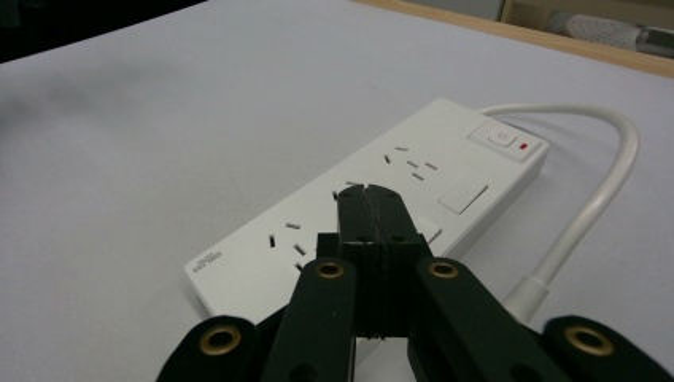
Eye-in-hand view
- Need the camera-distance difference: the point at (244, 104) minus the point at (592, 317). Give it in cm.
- 15 centimetres
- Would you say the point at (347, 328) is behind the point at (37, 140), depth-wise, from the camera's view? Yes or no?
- no
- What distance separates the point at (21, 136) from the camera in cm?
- 30 centimetres
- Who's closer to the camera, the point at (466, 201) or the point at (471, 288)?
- the point at (471, 288)
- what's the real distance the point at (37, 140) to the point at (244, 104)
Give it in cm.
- 18 centimetres
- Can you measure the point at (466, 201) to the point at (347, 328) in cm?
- 15 centimetres
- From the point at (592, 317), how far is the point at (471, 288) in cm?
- 14 centimetres
